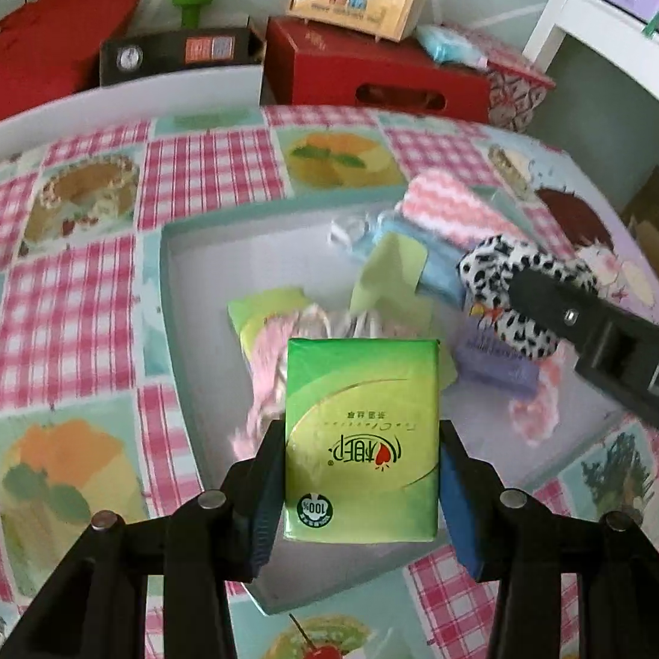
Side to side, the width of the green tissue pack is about 4 cm.
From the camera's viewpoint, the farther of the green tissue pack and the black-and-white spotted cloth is the black-and-white spotted cloth.
